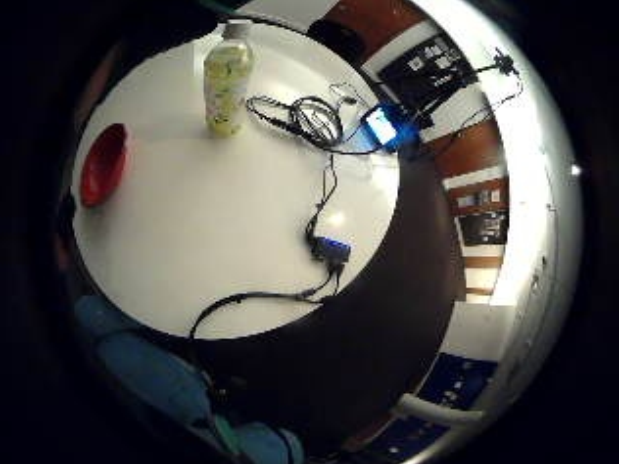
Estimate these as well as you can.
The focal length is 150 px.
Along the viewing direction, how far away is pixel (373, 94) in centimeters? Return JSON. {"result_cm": 46.1}
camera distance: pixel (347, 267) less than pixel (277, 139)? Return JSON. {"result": false}
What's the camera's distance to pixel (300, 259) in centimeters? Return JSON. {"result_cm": 27.2}
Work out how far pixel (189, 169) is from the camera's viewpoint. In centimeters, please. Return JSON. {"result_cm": 19.0}
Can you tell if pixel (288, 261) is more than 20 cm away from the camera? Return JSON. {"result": true}
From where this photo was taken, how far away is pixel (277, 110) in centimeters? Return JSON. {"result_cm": 26.7}
